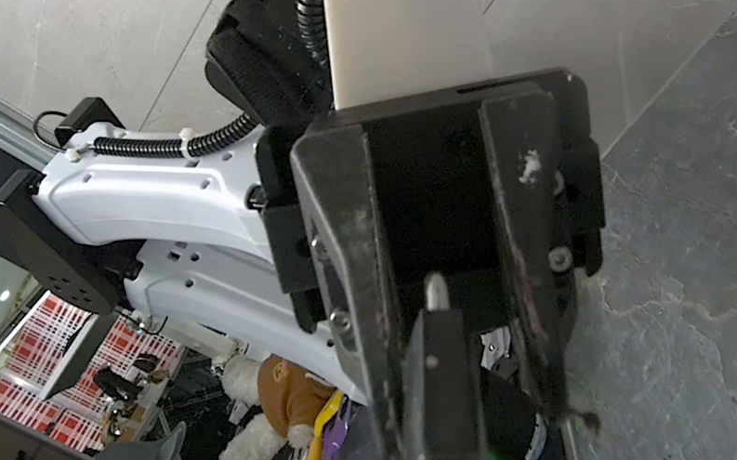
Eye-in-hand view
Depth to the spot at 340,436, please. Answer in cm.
Approximately 87 cm.
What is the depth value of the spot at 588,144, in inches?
Approximately 7 in.
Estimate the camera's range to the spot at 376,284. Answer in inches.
Approximately 5 in.
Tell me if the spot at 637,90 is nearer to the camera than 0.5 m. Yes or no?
No.
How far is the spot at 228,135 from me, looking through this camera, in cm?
Approximately 35 cm.
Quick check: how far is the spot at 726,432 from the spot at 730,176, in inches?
Approximately 7 in.
